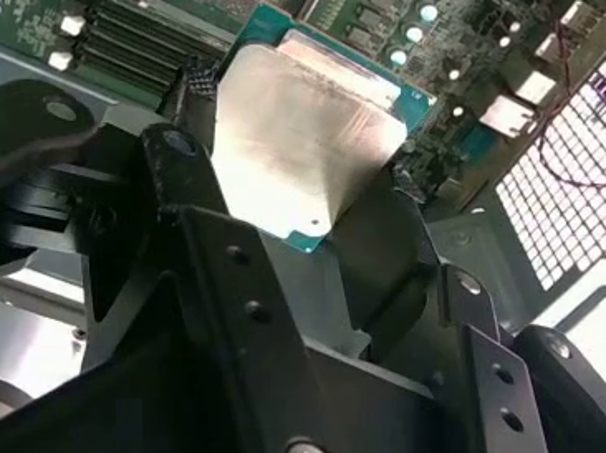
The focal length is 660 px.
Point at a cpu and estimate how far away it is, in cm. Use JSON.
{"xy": [307, 144], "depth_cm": 14.6}
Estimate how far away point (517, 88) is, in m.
0.31
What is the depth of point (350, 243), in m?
0.15
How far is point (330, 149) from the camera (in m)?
0.15
